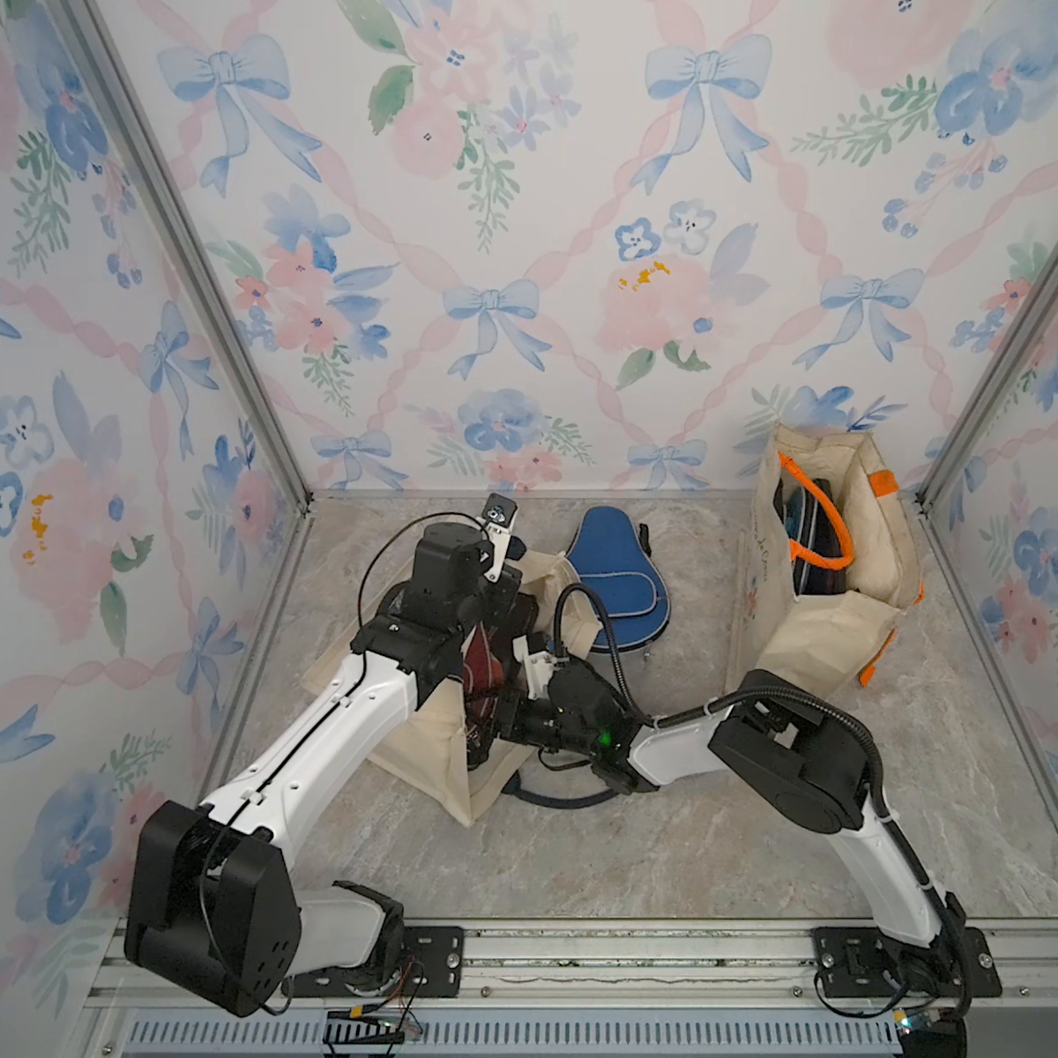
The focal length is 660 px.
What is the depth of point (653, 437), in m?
1.18
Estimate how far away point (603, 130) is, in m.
0.81
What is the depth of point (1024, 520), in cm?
102.0
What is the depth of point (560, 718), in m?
0.77
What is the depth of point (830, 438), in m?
0.96
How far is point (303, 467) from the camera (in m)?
1.22
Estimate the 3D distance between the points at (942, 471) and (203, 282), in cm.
123.4
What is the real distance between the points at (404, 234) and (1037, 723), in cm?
116.0
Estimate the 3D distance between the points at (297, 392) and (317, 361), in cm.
7.8
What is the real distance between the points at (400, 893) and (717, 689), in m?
0.51
